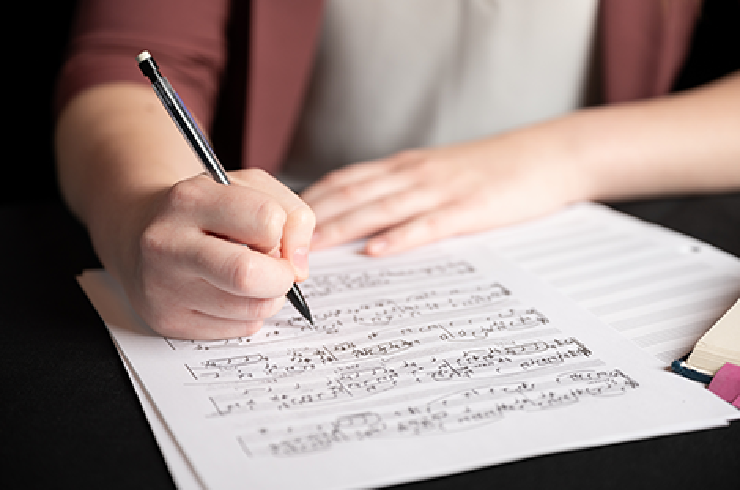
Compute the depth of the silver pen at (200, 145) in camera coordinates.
43.7 centimetres
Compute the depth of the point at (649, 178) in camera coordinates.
63.2 centimetres
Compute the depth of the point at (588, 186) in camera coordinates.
62.7 centimetres
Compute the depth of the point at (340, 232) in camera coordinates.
55.4 centimetres
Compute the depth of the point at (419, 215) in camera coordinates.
57.7 centimetres
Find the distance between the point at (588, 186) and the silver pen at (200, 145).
28.0 centimetres
